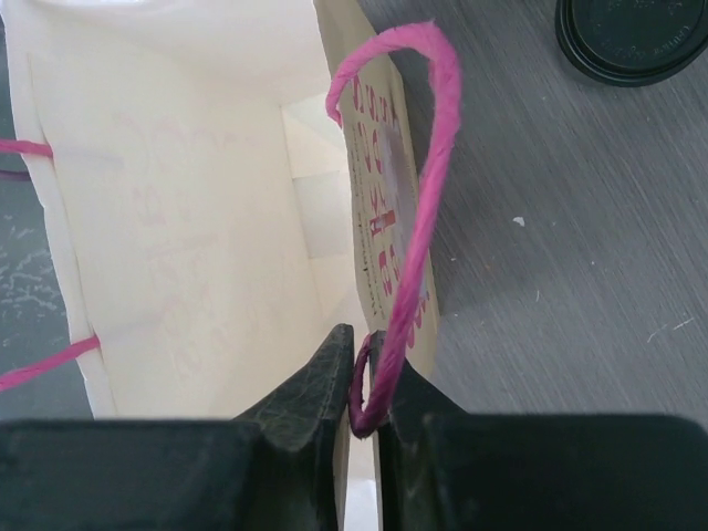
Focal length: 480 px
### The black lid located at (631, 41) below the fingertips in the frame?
no

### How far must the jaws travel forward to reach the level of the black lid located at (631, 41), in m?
0.188 meters

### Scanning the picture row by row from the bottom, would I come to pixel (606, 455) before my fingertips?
yes

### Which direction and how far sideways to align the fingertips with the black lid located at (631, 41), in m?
0.151 meters right

